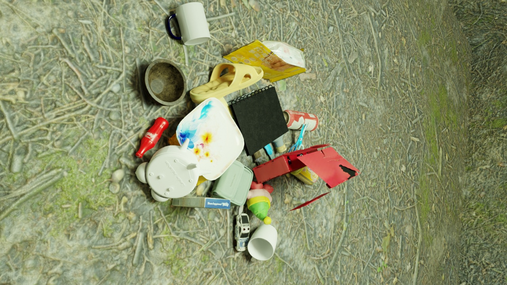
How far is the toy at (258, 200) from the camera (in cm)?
111.9
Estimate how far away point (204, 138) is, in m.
0.996
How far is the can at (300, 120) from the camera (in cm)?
132.0
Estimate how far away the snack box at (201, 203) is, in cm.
94.1
